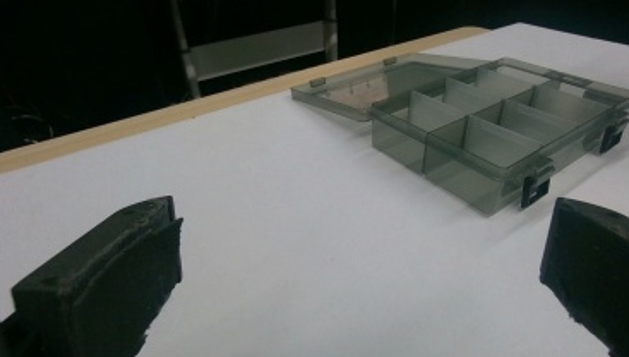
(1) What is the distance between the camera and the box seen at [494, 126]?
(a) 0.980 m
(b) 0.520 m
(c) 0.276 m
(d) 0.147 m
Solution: c
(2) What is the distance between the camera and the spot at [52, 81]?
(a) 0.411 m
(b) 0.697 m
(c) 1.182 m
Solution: c
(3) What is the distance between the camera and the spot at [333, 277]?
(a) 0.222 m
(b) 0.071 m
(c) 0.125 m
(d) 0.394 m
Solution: a
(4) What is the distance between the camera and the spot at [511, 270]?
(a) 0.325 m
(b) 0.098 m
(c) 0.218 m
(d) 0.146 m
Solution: c
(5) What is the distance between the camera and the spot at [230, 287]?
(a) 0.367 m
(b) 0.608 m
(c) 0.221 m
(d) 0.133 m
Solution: c
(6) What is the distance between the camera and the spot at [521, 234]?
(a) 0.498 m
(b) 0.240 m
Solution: b
